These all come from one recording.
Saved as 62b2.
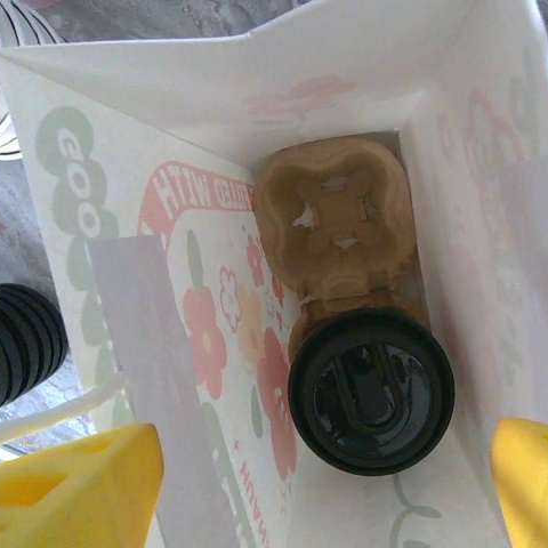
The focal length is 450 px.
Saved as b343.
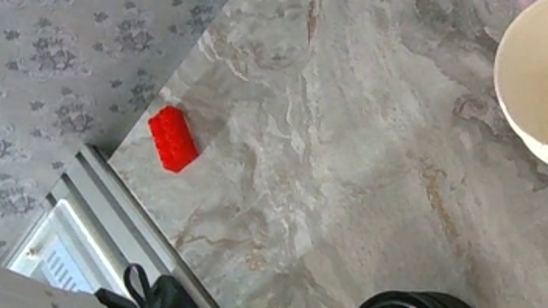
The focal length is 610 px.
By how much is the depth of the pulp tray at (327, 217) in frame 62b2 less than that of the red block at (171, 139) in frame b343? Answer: 27.2cm
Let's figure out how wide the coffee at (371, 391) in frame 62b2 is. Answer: approx. 8.6cm
